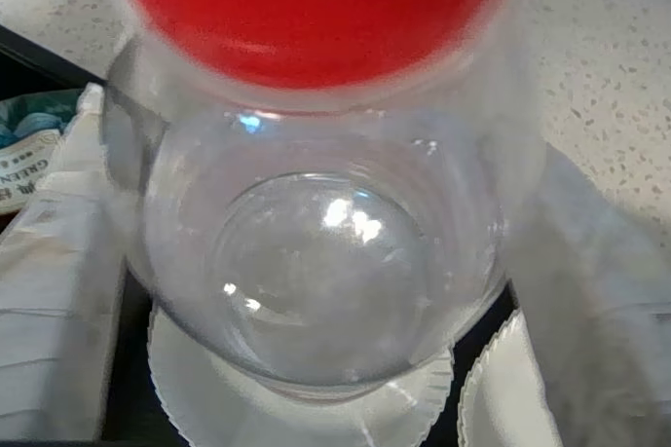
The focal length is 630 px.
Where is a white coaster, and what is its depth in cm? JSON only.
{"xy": [255, 436], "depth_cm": 20.6}
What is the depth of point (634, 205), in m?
0.24
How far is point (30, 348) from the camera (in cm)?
7.6
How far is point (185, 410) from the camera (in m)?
0.21
